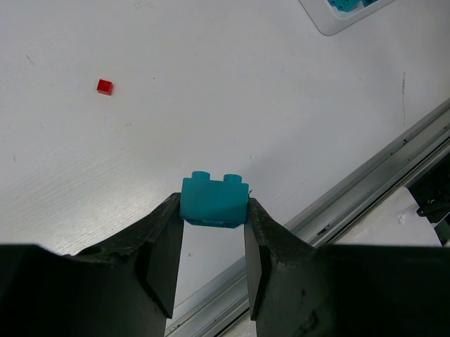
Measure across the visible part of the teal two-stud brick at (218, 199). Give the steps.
Physical size ≈ 3.2 cm
Edges: (181, 196), (247, 203)
Size in pixels = √((247 − 181)² + (203 − 196)²) = 66 px
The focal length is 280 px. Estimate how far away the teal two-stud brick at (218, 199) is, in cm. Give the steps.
Distance from the camera = focal length × physical size / size in pixels = 280 × 3.2 / 66 = 13.6 cm
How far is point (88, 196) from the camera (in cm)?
35.2
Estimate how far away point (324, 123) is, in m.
0.439
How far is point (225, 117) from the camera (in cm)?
40.5
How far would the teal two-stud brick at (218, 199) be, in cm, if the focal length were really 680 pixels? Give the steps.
Distance from the camera = focal length × physical size / size in pixels = 680 × 3.2 / 66 = 33.0 cm
